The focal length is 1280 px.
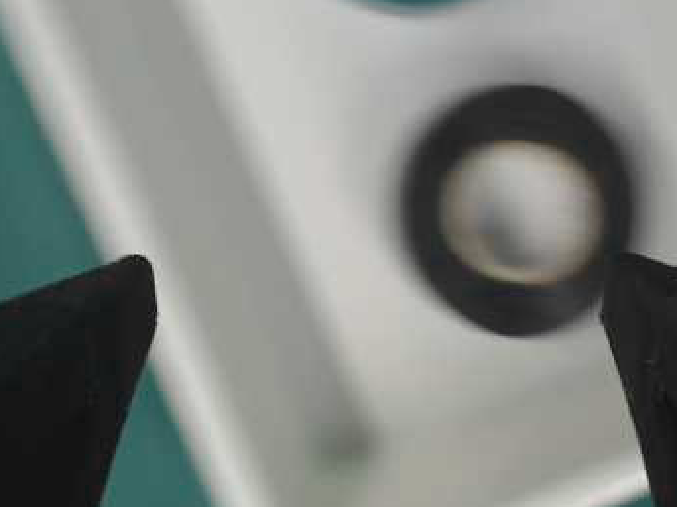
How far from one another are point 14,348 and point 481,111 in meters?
0.218

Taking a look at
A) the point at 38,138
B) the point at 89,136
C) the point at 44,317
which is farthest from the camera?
the point at 38,138

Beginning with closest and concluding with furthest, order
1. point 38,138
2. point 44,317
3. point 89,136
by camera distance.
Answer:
point 44,317
point 89,136
point 38,138

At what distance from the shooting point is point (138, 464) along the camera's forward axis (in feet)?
1.116

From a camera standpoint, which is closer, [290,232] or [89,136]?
[89,136]

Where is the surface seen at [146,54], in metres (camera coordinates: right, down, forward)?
(-0.050, -0.052, 0.337)

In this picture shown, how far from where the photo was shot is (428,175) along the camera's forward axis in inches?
12.69

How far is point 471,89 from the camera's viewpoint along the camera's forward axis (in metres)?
0.344

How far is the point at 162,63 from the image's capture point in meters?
0.337

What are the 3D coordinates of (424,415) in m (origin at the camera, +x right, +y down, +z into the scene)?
(0.023, 0.044, 0.344)

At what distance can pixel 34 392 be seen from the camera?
121 millimetres

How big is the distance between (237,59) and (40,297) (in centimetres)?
21.0

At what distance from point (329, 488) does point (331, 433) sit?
0.052ft

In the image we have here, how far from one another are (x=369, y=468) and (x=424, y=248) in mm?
62

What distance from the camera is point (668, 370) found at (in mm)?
132

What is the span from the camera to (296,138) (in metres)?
0.340

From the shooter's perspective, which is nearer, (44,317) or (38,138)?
(44,317)

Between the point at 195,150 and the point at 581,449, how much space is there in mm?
126

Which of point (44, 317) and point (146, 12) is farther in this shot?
point (146, 12)

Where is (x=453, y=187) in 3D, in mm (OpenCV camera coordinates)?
(29, -17, 326)

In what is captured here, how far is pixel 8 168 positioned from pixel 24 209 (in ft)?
0.037

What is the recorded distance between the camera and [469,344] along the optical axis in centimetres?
34.6

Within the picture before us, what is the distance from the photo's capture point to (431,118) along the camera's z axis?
0.323 m
